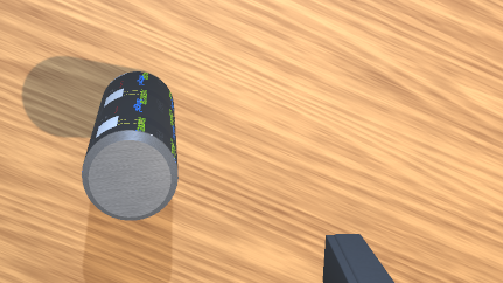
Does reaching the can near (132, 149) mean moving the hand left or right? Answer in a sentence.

With the gripper as reference, the can near (132, 149) sits to the left.

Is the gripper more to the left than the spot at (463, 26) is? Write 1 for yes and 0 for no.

1

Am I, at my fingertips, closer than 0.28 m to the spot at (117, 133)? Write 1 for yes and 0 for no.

1

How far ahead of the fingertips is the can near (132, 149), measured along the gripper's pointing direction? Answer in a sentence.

The approach depth from the fingertips to the can near (132, 149) is about 0.183 m.

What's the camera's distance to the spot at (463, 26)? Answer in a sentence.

The distance from the camera to the spot at (463, 26) comes out to 0.486 m.

